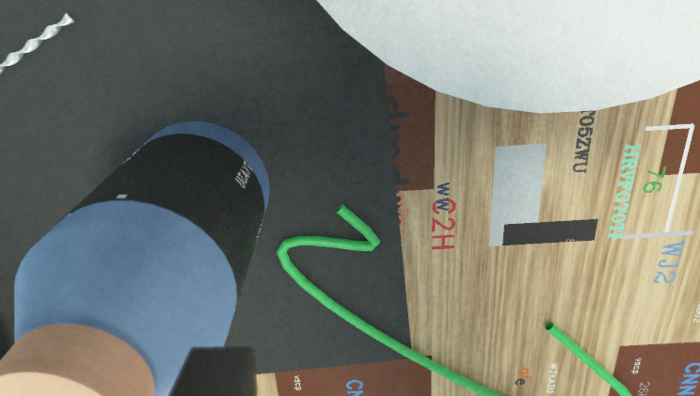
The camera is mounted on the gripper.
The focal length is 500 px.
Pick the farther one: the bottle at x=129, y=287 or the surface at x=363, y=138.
the surface at x=363, y=138
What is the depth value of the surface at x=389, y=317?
~22.3 centimetres
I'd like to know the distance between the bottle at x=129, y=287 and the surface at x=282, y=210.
~9.7 centimetres
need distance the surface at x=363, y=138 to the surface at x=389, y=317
~8.4 centimetres
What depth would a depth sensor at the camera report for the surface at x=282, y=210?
~20.0 centimetres
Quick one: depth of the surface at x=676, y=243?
~21.1 centimetres
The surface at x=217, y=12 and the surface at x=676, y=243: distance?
~20.1 centimetres
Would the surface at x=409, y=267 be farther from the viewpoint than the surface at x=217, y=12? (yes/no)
yes
